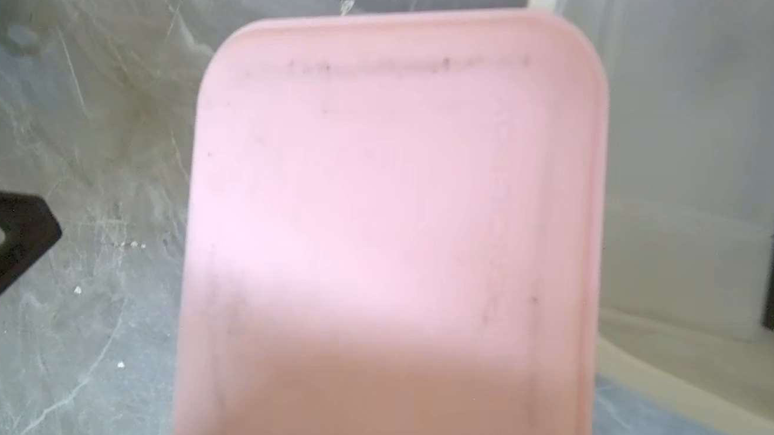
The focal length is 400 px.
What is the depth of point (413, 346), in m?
0.081
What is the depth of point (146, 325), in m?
0.233
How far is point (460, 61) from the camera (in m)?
0.079
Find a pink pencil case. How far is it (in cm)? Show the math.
Pixel: (386, 257)
Endpoints: (181, 308), (596, 331)
Size in the image = √((596 - 181)² + (331 - 308)²) = 416 px
True size ≈ 8.7 cm
Distance = focal length × true size / size in the image = 400 × 8.7 / 416 = 8.4 cm
